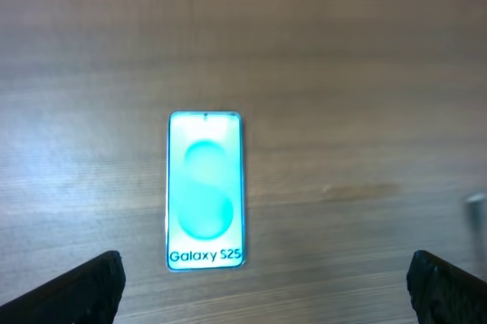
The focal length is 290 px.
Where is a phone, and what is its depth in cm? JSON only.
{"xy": [205, 211], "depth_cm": 27.1}
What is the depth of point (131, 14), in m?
0.296
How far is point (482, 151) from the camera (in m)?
0.338
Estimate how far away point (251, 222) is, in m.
0.284
